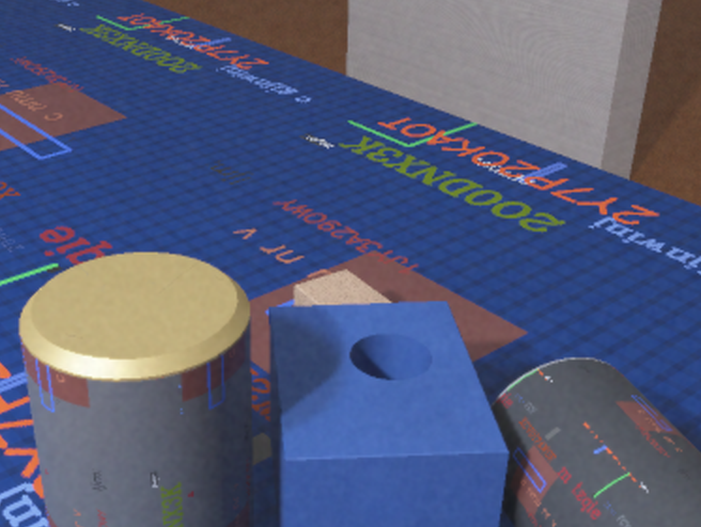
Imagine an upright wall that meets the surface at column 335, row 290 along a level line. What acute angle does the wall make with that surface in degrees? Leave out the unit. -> 90
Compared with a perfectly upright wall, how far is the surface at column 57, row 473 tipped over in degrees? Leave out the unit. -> 1
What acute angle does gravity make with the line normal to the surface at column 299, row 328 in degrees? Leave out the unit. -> 0
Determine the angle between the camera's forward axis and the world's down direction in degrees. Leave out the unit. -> 61
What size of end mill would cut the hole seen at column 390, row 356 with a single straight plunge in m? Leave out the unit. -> 0.03
